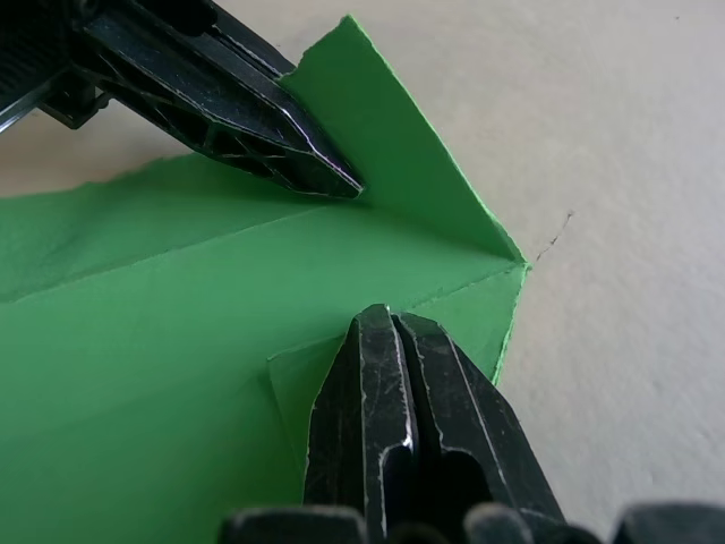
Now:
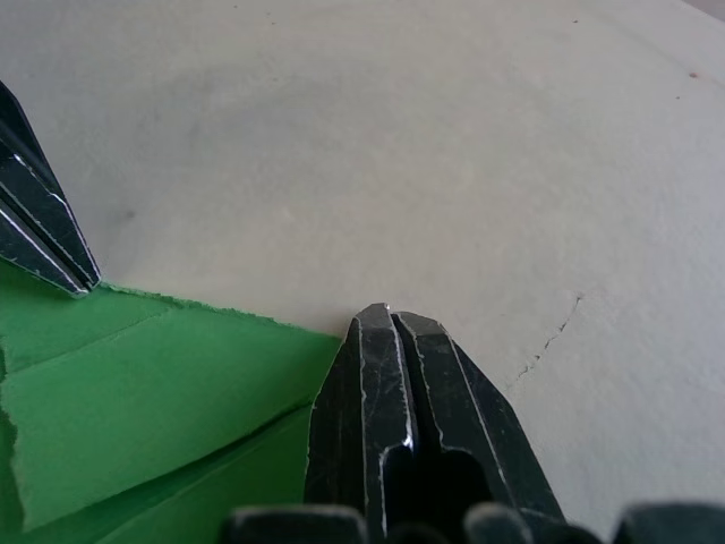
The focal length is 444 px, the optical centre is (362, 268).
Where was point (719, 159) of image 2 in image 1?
[717, 78]
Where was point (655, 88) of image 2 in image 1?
[650, 18]
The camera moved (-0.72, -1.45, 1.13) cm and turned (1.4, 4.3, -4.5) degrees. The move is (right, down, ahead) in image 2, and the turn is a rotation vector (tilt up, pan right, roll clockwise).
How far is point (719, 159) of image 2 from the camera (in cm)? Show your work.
In image 1: (717, 78)
Lens distortion: too large to triangulate
Depth ≈ 14.8 cm
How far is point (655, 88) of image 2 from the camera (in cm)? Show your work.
In image 1: (650, 18)
Lens distortion: small
With the camera's turn undone = (650, 18) rotated by (-1.4, -4.3, 4.5) degrees = (619, 64)
Disparity in x = 619 - 655 = -36 px
Pixels from centre = 619 - 362 = 257 px
Depth = (focal length · move right - pixels from centre · move ahead) / disparity = (444 · (-0.72) - 257 · 1.13) / (-36) = (-319.68 - 290.41) / (-36) = -610.09 / (-36) = 16.9 cm
